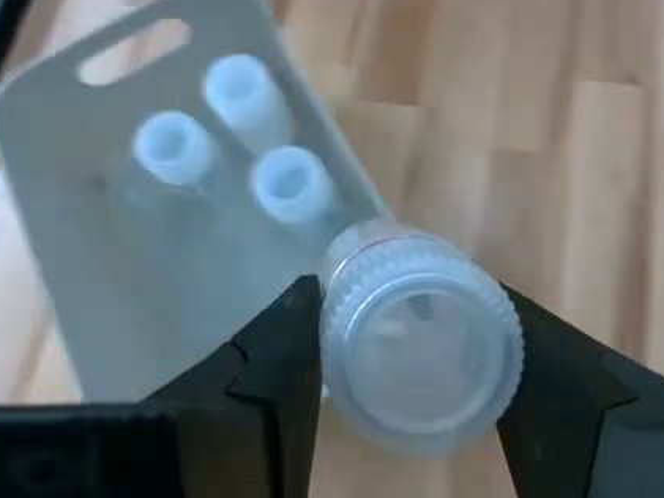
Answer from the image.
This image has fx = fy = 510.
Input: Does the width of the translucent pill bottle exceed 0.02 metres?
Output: Yes.
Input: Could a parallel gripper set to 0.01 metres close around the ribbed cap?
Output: No.
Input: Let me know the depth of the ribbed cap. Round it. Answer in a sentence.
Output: The camera is 0.08 metres from the ribbed cap.
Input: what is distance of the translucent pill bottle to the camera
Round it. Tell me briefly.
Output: Close to 0.09 metres.
